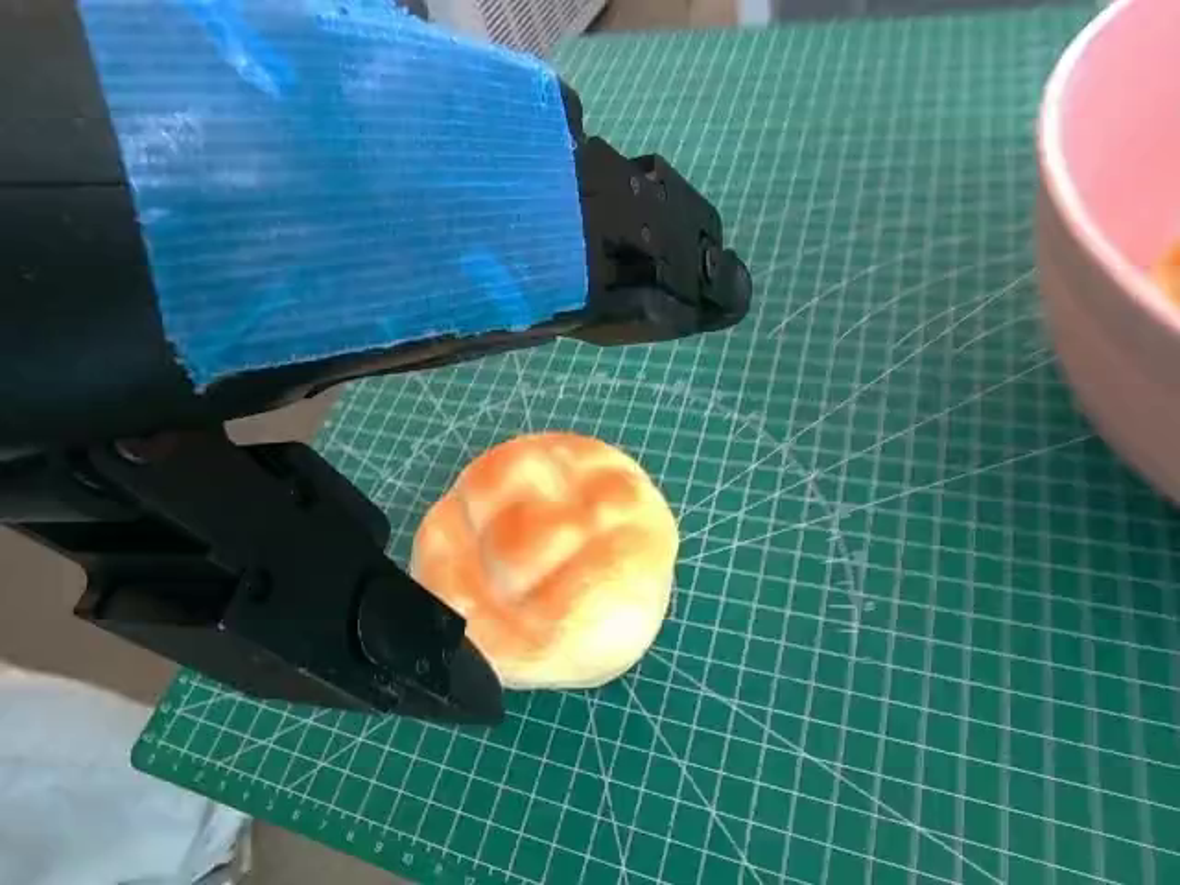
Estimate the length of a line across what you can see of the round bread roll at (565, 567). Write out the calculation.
Actual span ≈ 7.5 cm
Endpoints: (474, 458), (641, 657)
Span in pixels = sqrt((641 - 474)^2 + (657 - 458)^2) = 260 px
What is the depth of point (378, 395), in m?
0.302
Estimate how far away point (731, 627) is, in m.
0.215
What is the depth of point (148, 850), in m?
0.662
